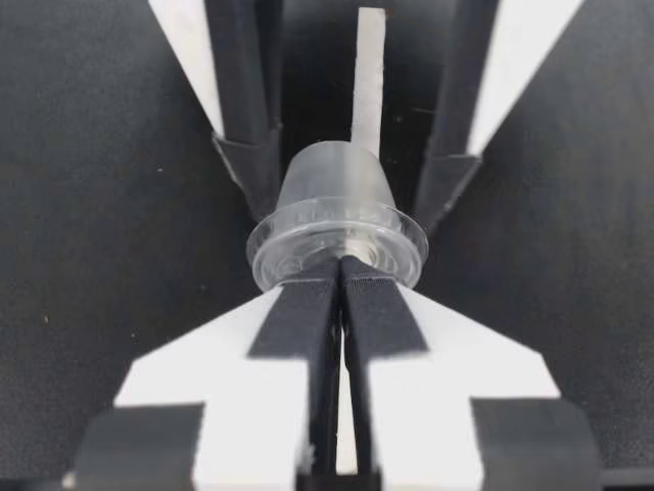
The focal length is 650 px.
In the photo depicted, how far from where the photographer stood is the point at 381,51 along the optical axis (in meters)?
0.21

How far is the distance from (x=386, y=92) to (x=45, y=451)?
0.469ft

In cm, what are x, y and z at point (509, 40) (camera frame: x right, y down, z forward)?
(2.7, -3.4, 10.9)

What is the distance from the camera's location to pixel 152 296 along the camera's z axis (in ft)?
0.61

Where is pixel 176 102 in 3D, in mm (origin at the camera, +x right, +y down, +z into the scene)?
(-53, -43, 202)

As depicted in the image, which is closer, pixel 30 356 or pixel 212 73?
pixel 212 73

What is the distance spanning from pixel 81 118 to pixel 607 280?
166 millimetres

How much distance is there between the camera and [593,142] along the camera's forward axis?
0.669 ft

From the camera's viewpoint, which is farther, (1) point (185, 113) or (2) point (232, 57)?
(1) point (185, 113)

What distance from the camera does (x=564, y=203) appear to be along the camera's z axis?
7.81 inches

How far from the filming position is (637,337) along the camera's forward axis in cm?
18.9

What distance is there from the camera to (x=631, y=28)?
21.5 cm

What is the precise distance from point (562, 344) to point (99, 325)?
13.2 cm

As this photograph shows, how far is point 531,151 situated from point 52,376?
155mm

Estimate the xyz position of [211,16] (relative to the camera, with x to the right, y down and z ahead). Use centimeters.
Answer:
(-2.4, -4.0, 11.5)

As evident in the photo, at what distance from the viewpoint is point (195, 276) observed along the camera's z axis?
18.8 cm

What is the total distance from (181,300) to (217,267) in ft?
0.04

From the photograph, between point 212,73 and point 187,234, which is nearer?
point 212,73

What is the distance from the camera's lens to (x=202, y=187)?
195 mm

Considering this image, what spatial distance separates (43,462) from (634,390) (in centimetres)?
16.4

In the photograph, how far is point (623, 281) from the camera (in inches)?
7.58
